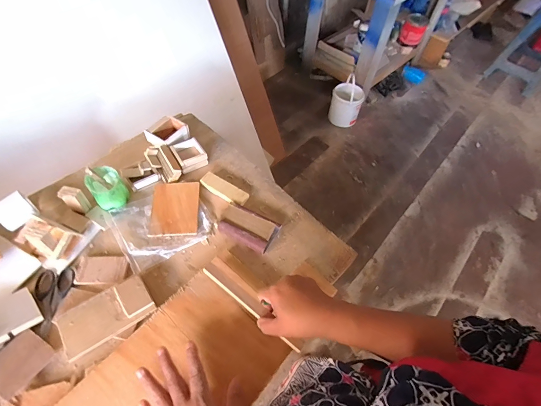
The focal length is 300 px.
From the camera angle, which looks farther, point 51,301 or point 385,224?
point 385,224

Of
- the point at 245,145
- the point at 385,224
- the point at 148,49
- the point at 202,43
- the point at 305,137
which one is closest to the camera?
the point at 148,49

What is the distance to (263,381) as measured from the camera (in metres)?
0.430

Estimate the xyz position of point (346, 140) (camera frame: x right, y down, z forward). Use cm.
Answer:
(47.8, -39.1, 190.2)

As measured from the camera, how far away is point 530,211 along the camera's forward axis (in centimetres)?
160.2

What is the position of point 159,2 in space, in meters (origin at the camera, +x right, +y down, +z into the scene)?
(-0.340, -0.613, 0.922)

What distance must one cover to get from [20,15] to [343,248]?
102.9 cm

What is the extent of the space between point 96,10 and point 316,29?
1.418 m

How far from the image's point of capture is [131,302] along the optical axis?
462 mm

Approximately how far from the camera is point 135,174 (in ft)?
2.001

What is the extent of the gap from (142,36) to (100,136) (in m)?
0.335

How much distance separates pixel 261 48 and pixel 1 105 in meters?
1.546

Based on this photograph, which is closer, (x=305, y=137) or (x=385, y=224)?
(x=385, y=224)

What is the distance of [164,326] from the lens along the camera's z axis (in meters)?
0.459

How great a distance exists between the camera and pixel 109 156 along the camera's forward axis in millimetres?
650

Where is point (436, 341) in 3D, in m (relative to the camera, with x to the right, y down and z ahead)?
(0.188, 0.156, 0.341)

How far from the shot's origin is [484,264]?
138.5 cm

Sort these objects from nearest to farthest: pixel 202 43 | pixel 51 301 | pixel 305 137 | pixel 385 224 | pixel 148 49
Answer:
1. pixel 51 301
2. pixel 148 49
3. pixel 202 43
4. pixel 385 224
5. pixel 305 137

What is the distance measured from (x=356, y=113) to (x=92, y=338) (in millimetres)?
1787

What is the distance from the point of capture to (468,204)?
159.7 centimetres

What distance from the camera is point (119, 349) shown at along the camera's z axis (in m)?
0.436

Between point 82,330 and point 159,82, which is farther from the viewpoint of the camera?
point 159,82

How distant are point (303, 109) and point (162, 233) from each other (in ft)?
6.113
